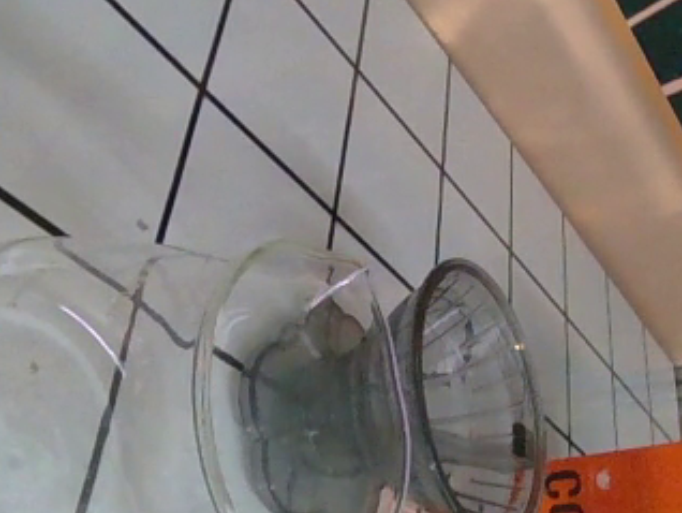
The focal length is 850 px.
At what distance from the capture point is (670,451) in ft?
1.635

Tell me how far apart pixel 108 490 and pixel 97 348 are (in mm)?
45

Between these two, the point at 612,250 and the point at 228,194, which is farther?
the point at 612,250

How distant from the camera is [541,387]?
598 millimetres

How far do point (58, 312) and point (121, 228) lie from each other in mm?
44

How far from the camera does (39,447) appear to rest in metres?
0.250

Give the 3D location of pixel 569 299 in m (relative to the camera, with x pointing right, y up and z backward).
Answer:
(0.179, -0.033, -0.687)

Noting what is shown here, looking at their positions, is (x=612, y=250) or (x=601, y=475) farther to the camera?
(x=612, y=250)

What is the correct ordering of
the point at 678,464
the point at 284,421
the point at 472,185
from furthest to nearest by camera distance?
the point at 472,185 → the point at 678,464 → the point at 284,421

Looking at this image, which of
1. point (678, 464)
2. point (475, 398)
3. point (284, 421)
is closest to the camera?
point (284, 421)

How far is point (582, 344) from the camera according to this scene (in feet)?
2.255

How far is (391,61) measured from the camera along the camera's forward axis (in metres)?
0.510

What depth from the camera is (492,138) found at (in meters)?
0.625

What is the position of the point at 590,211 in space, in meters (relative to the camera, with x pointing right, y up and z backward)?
(0.208, 0.039, -0.730)

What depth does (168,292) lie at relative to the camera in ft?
1.010

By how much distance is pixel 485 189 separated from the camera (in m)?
0.591

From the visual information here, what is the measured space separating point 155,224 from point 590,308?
50.5 cm

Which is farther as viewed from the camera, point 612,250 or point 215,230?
point 612,250

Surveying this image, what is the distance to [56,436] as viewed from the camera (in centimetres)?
25.6

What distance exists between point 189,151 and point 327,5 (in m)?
0.163

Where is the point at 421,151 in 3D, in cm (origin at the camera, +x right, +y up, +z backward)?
(4.8, 6.4, -51.8)

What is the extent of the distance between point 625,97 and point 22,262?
483 millimetres

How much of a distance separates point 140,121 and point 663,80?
417 millimetres
